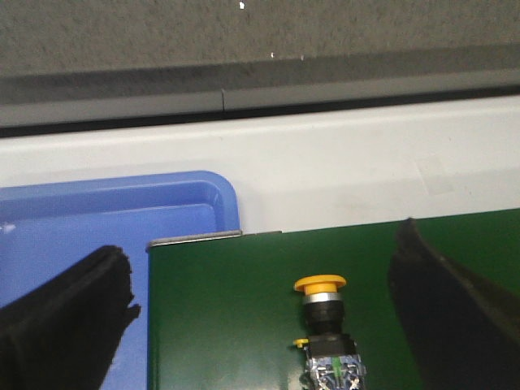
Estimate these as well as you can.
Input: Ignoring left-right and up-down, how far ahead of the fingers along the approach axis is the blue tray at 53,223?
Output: about 26.0 cm
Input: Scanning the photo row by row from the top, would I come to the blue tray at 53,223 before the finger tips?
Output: yes
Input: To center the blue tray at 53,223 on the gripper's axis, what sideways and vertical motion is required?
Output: left: 19.9 cm, down: 10.8 cm
